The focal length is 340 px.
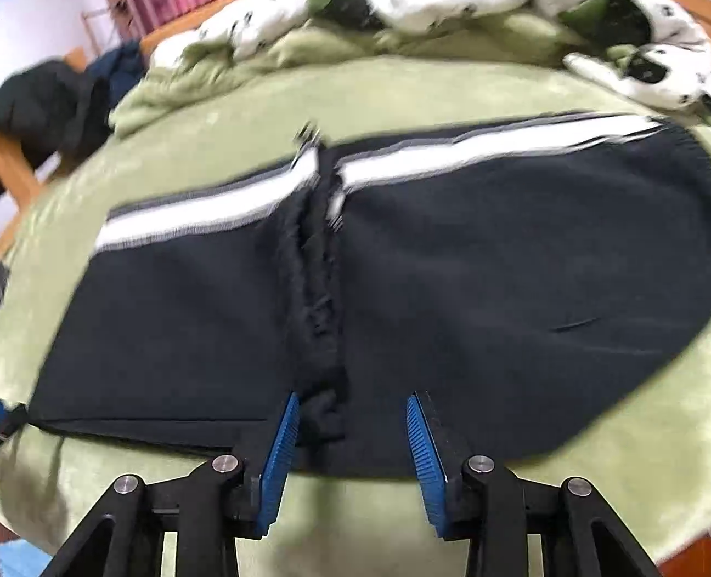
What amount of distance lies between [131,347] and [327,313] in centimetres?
15.0

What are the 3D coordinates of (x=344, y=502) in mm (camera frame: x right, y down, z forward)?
(-5, 97, 132)

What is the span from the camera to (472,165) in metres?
0.250

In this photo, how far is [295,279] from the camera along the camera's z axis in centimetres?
19.5

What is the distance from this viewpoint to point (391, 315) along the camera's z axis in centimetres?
18.1

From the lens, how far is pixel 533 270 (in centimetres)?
18.0

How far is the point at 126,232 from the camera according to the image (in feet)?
0.914

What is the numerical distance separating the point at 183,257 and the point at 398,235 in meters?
0.163

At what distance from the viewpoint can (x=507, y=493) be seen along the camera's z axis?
6.2 cm

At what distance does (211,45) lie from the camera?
591 mm

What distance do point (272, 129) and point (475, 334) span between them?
0.392 m

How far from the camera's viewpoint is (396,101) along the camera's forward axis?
40.7cm

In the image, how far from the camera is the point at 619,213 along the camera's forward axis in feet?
0.614

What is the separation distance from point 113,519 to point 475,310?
0.574 feet

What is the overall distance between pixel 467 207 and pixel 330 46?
61.7cm

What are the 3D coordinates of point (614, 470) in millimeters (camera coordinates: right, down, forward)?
(126, 84, 109)

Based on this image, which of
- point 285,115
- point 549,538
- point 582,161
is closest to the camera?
point 549,538

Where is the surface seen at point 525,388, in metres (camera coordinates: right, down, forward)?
(0.079, 0.045, 0.138)

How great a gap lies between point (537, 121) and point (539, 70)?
370 mm

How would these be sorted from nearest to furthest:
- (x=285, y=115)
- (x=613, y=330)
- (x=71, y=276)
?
(x=613, y=330)
(x=71, y=276)
(x=285, y=115)

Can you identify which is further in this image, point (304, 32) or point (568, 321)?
point (304, 32)

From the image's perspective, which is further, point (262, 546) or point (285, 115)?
point (285, 115)

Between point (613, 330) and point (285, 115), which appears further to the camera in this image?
point (285, 115)
